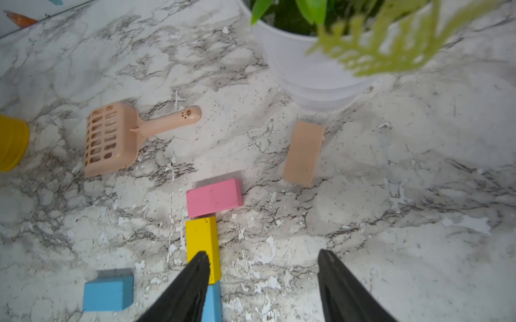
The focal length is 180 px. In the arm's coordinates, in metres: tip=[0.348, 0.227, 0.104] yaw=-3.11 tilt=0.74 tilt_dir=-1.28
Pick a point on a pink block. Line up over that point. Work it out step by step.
Pink block: pixel (217, 197)
Spot straight below the gripper: (281, 236)
Gap right in the picture ≈ -0.066 m
Gap up in the picture ≈ 0.036 m
Picture right, in the arm's axes = (cos(yaw), sin(yaw)) = (cos(-3.11), sin(-3.11)) = (-1.000, -0.032)
Picture up, in the arm's axes = (-sin(yaw), cos(yaw)) = (0.032, -1.000)
Move = gap right · picture right + gap up · picture up = -0.066 · (-1.000, -0.032) + 0.036 · (0.032, -1.000) = (0.067, -0.034) m
Goal = tip + move = (0.348, 0.227) + (0.067, -0.034) = (0.415, 0.193) m
Distance to move = √(0.067² + (-0.034)²) = 0.075 m
Already lined up (within 0.02 m)? 0.075 ≥ 0.02, so no
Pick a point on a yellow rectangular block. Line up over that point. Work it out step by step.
Yellow rectangular block: pixel (201, 228)
Spot straight below the gripper: (281, 236)
Gap right in the picture ≈ -0.084 m
Gap up in the picture ≈ 0.006 m
Picture right, in the arm's axes = (cos(yaw), sin(yaw)) = (cos(-3.11), sin(-3.11)) = (-1.000, -0.032)
Picture up, in the arm's axes = (-sin(yaw), cos(yaw)) = (0.032, -1.000)
Move = gap right · picture right + gap up · picture up = -0.084 · (-1.000, -0.032) + 0.006 · (0.032, -1.000) = (0.084, -0.003) m
Goal = tip + move = (0.348, 0.227) + (0.084, -0.003) = (0.432, 0.224) m
Distance to move = √(0.084² + (-0.003)²) = 0.084 m
Already lined up (within 0.02 m)? 0.084 ≥ 0.02, so no
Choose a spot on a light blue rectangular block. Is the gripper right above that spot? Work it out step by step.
Light blue rectangular block: pixel (108, 293)
Spot straight below the gripper: (281, 236)
Gap right in the picture ≈ -0.200 m
Gap up in the picture ≈ -0.064 m
Picture right, in the arm's axes = (cos(yaw), sin(yaw)) = (cos(-3.11), sin(-3.11)) = (-1.000, -0.032)
Picture up, in the arm's axes = (-sin(yaw), cos(yaw)) = (0.032, -1.000)
Move = gap right · picture right + gap up · picture up = -0.200 · (-1.000, -0.032) + (-0.064) · (0.032, -1.000) = (0.198, 0.070) m
Goal = tip + move = (0.348, 0.227) + (0.198, 0.070) = (0.546, 0.297) m
Distance to move = √(0.198² + 0.070²) = 0.210 m
Lined up (within 0.02 m)? 0.210 ≥ 0.02, so no
